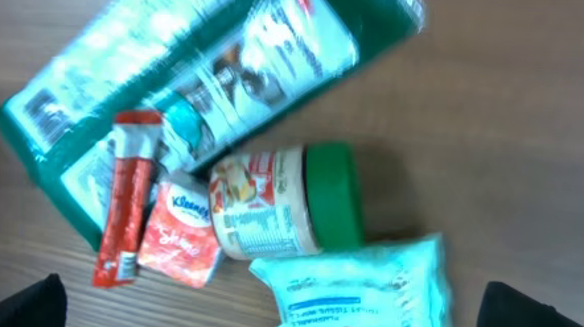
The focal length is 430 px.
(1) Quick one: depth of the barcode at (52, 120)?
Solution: Somewhere near 32.3 centimeters.
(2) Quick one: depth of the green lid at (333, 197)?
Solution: Somewhere near 23.3 centimeters.
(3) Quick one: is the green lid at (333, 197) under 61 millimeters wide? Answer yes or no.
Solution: Yes
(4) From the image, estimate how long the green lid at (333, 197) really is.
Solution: 6.3 centimeters, roughly.
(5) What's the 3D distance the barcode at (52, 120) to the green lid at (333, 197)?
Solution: My estimate is 22.4 centimeters.
